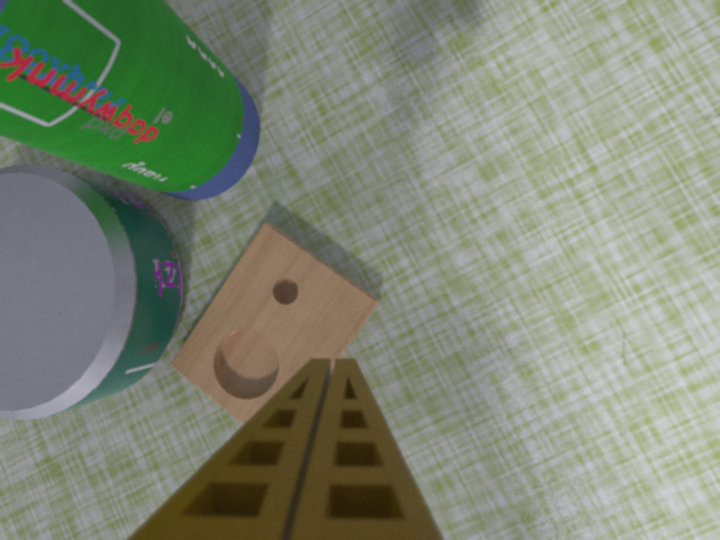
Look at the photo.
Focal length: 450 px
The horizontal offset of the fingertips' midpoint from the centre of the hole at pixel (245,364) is 4.6 cm.
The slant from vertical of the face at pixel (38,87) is 0 degrees.
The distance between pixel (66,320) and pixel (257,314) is 5.8 cm.
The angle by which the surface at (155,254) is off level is 90 degrees.
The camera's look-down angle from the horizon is 80 degrees.
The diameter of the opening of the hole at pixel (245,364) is 2.5 cm.
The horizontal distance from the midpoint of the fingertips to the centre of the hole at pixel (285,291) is 3.6 cm.
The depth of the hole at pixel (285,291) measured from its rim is 0.7 cm.
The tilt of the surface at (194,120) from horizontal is 90 degrees.
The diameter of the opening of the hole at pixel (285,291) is 0.9 cm.
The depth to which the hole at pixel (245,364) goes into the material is 0.5 cm.
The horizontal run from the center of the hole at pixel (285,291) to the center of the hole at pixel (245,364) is 3.0 cm.
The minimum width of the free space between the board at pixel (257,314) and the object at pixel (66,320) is 0.6 cm.
